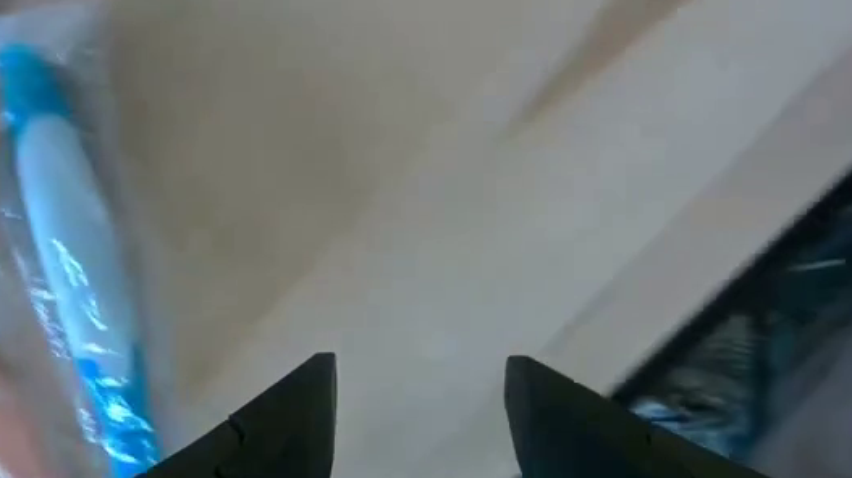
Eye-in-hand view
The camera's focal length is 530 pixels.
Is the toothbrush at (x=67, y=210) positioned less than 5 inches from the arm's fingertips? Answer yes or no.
yes
